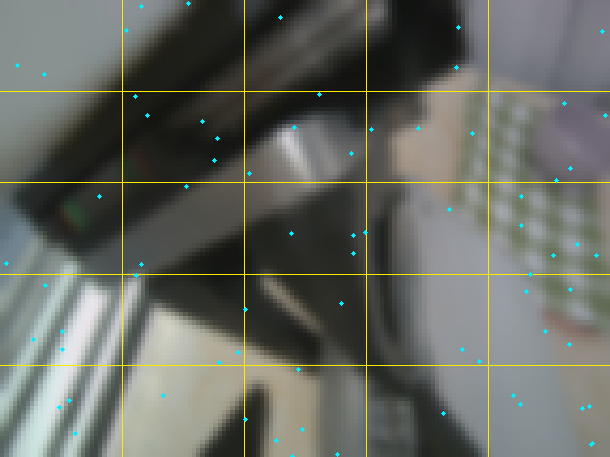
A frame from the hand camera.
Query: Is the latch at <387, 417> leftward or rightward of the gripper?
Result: right
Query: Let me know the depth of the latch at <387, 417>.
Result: ~8.8 centimetres
